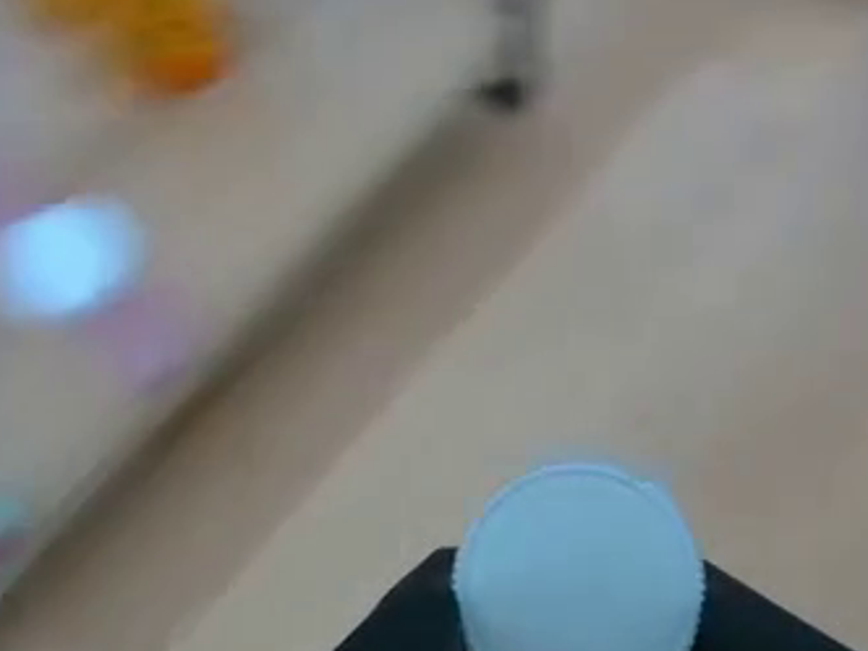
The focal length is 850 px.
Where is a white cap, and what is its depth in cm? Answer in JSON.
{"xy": [579, 566], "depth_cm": 8.8}
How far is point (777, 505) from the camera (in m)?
0.30
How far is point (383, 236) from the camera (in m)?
0.32
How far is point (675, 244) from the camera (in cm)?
32.1
